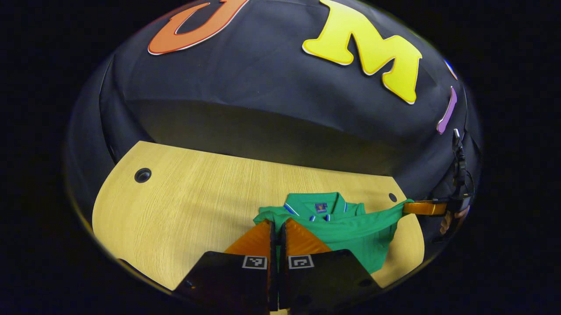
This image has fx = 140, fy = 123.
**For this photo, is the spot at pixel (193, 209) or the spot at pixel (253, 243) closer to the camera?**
I'd say the spot at pixel (253, 243).

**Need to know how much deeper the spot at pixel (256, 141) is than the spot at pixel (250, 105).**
Approximately 7.6 cm.

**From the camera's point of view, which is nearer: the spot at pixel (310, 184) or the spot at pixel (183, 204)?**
The spot at pixel (183, 204), I think.

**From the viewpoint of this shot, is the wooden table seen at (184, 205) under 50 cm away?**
Yes

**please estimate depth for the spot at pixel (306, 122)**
Roughly 30.8 cm.

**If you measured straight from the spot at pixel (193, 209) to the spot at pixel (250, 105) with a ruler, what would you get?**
Close to 28.3 cm.

